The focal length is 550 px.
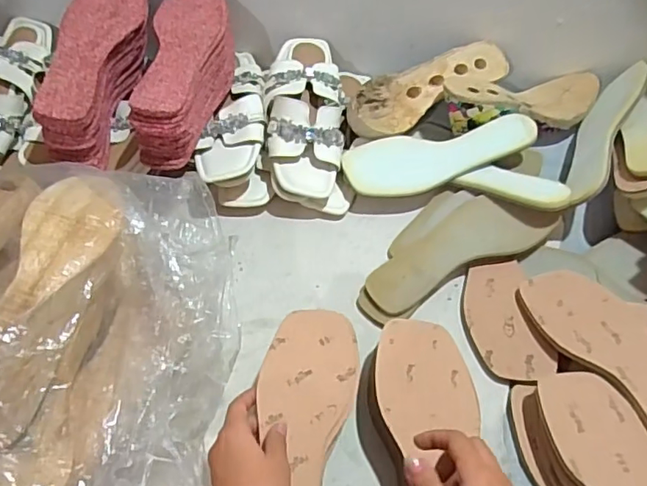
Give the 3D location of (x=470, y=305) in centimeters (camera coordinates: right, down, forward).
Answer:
(16.1, 6.8, 61.2)

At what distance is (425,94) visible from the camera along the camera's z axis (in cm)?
73.9

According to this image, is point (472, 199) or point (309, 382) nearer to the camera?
point (309, 382)

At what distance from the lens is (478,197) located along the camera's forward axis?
66.6 cm

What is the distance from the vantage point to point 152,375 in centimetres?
44.8

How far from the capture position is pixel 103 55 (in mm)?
649

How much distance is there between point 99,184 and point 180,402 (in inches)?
7.78

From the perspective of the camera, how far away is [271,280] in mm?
653

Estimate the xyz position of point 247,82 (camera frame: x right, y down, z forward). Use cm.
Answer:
(-10.3, -21.5, 74.3)

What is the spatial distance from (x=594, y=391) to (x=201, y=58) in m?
0.536

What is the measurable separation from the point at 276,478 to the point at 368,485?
0.146 m

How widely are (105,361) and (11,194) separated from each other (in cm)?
15.9

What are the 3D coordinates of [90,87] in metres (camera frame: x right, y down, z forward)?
(-0.264, -0.176, 0.620)

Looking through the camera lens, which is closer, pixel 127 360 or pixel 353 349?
pixel 127 360

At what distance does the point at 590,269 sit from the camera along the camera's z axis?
624mm

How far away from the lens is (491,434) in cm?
53.8

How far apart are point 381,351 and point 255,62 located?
47.8 centimetres

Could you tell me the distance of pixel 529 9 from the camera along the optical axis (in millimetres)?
728

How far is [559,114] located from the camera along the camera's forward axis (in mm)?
718

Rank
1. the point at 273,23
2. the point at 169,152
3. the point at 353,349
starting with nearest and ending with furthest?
the point at 353,349
the point at 169,152
the point at 273,23

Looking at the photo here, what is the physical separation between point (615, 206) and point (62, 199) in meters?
0.602

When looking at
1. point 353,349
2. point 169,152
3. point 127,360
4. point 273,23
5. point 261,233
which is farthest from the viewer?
point 273,23

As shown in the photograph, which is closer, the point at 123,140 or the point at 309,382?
the point at 309,382
